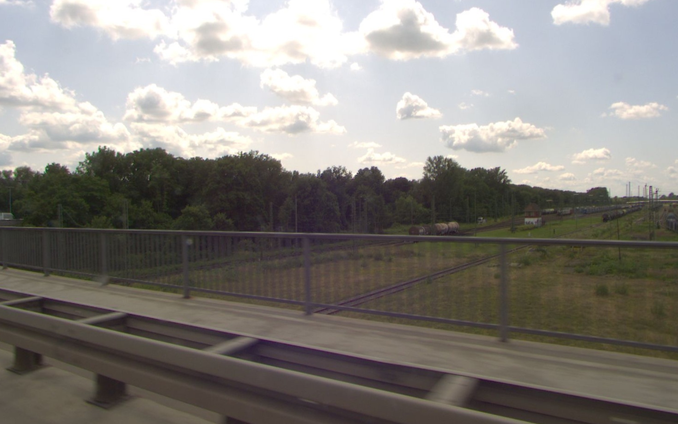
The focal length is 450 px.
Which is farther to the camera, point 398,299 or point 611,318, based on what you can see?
point 398,299

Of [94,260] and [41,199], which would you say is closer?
[94,260]

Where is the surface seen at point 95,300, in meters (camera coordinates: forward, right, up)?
(6.97, -3.79, -1.32)

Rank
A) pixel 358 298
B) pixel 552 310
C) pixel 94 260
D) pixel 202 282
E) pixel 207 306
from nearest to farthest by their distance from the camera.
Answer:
pixel 202 282, pixel 94 260, pixel 552 310, pixel 207 306, pixel 358 298

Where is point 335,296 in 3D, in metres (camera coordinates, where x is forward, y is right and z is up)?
(50.13, -0.37, -8.92)

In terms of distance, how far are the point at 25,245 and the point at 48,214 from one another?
79844mm

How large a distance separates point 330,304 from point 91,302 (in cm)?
4125

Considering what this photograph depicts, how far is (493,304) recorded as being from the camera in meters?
45.1

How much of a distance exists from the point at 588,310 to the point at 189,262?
143 feet

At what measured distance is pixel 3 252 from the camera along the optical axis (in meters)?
11.1

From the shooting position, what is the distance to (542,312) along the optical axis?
4148cm

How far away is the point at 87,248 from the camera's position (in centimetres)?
872

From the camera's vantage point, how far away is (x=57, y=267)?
933 cm

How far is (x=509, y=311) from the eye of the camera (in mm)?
41988

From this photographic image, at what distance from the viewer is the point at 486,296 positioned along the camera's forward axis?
49.0 metres

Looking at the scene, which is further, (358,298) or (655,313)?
(358,298)

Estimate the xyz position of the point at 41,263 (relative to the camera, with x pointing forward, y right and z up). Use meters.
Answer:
(9.74, -6.48, -1.07)

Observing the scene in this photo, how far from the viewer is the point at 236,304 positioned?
4575 cm

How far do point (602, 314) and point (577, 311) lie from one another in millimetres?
2026

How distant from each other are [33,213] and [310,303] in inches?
2327

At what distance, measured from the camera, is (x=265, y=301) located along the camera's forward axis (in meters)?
47.5

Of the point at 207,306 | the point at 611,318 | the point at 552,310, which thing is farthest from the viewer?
the point at 207,306

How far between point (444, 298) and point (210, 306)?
23920mm
